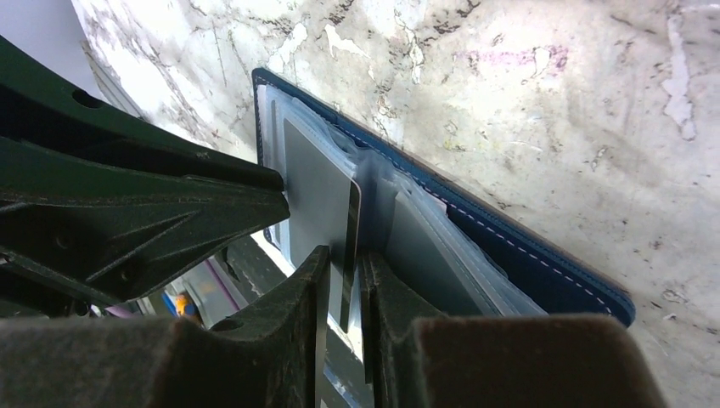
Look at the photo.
the grey credit card at pixel (323, 191) is the destination; in depth from the camera, the card holder at pixel (561, 284) goes farther
The grey credit card at pixel (323, 191) is the target; the vertical direction the card holder at pixel (561, 284) needs to travel in the image is up.
Since the card holder at pixel (561, 284) won't move, the grey credit card at pixel (323, 191) must go to the right in the image to meet it.
